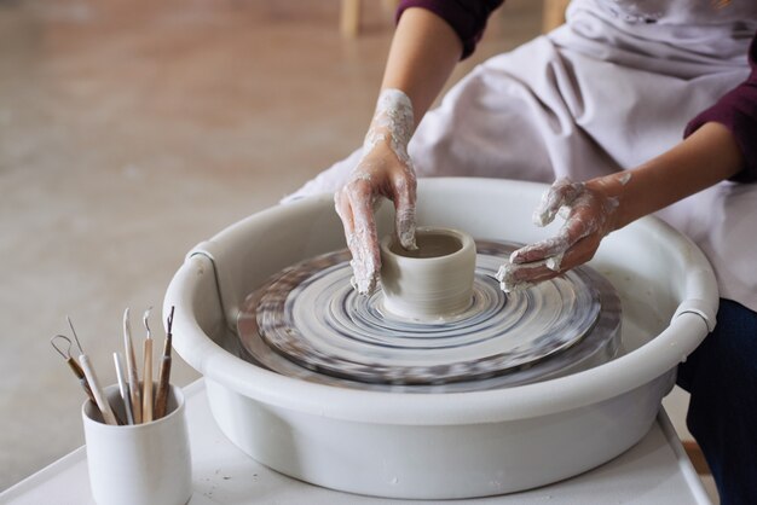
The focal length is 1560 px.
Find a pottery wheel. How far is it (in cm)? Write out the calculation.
Pixel: (409, 346)
Edge pixels: (238, 328), (616, 320)
Size in pixels = √((616 − 238)² + (328 − 320)²) = 378 px
Actual size ≈ 36.1 cm
Depth = focal length × actual size / size in pixels = 1560 × 36.1 / 378 = 149.0 cm
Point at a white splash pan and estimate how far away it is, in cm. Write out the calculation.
Pixel: (439, 421)
Edge pixels: (192, 363), (705, 334)
Size in pixels = √((705 − 192)² + (363 − 334)²) = 514 px
Actual size ≈ 44.9 cm
Depth = focal length × actual size / size in pixels = 1560 × 44.9 / 514 = 136.3 cm
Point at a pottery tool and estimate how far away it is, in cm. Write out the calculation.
Pixel: (165, 372)
Edge pixels: (159, 418), (172, 307)
Size in pixels = √((172 − 159)² + (418 − 307)²) = 112 px
Actual size ≈ 9.7 cm
Depth = focal length × actual size / size in pixels = 1560 × 9.7 / 112 = 135.1 cm
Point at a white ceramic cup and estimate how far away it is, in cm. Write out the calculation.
Pixel: (428, 274)
Edge pixels: (383, 299), (474, 250)
Size in pixels = √((474 − 383)² + (299 − 250)²) = 103 px
Actual size ≈ 9.8 cm
Depth = focal length × actual size / size in pixels = 1560 × 9.8 / 103 = 148.4 cm
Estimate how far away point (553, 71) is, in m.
1.80
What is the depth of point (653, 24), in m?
1.80
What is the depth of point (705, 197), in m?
1.65
